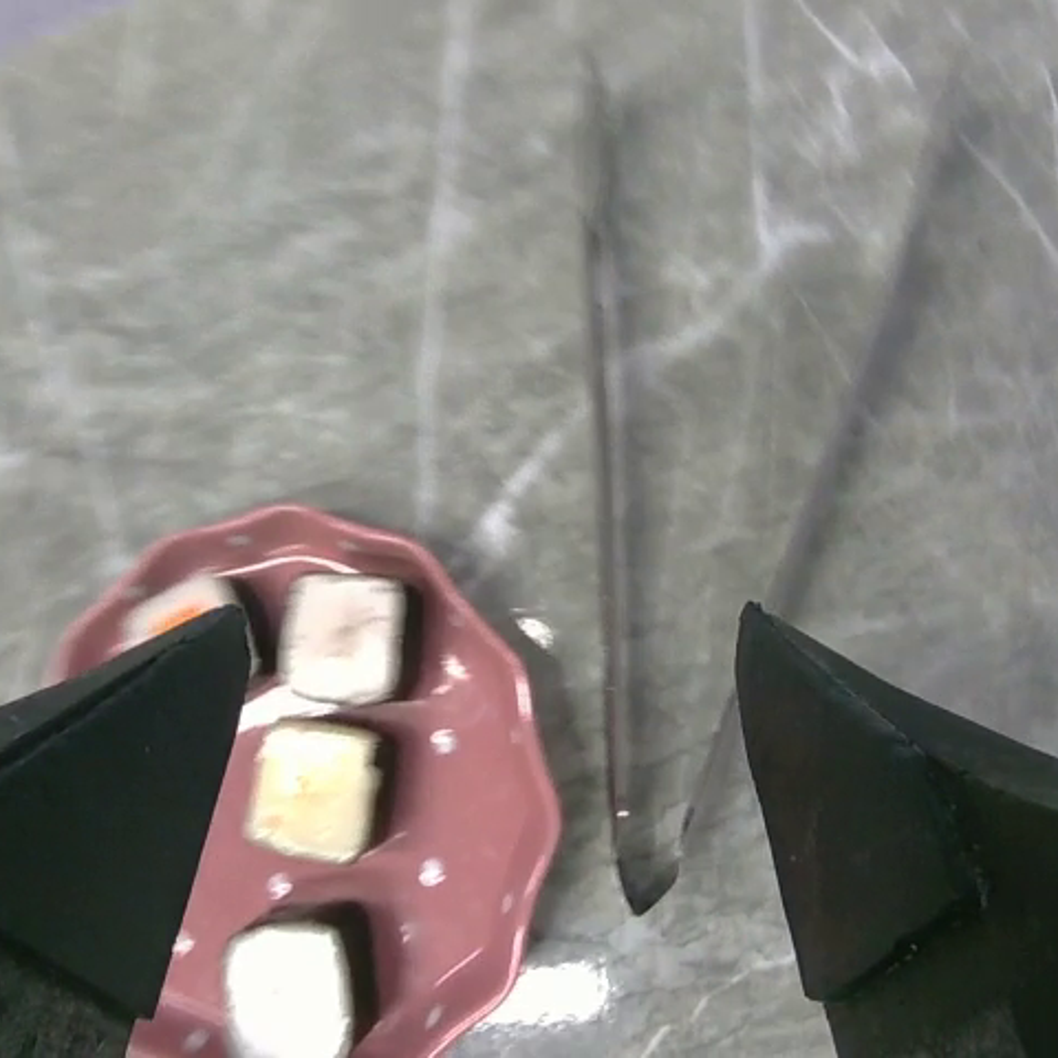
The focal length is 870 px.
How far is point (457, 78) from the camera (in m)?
0.33
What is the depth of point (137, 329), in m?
0.35
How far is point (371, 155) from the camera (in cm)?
33.8
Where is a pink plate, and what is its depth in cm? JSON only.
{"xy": [444, 891], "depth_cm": 28.2}
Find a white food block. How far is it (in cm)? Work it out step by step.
Location: (340, 638)
Endpoints: (335, 701), (347, 574)
Apparent span = √((347 − 335)² + (701 − 574)²) = 128 px
Real span ≈ 4.0 cm
Distance from the camera = focal length × real span ÷ apparent span = 870 × 4.0 ÷ 128 = 27.2 cm
